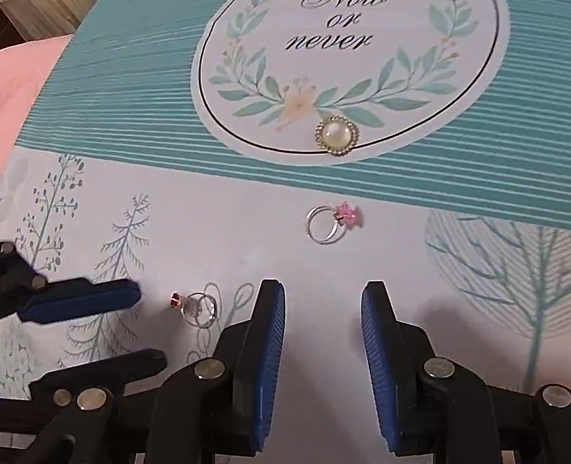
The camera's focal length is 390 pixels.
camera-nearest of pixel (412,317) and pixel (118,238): Pixel (412,317).
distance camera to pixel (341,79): 196 millimeters.
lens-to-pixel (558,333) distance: 120 millimeters.
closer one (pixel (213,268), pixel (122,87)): Pixel (213,268).
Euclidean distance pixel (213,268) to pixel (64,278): 124 millimeters.
